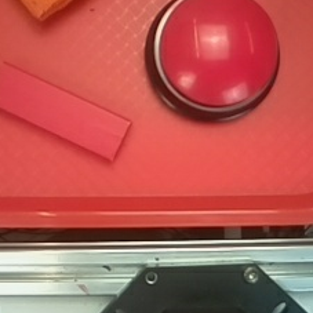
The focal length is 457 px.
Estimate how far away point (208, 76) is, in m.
0.261
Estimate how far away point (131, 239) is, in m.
0.276
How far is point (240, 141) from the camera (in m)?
0.284
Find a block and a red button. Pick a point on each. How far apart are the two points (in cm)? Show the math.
Block: pixel (58, 109), depth ≈ 27.2 cm
Red button: pixel (214, 53), depth ≈ 25.9 cm
Difference across the image ≈ 9.7 cm
Depth difference = 27.2 - 25.9 = 1.3 cm
Total distance = √(difference across the image² + depth difference²) = √(9.7² + 1.3²) = 9.8 cm
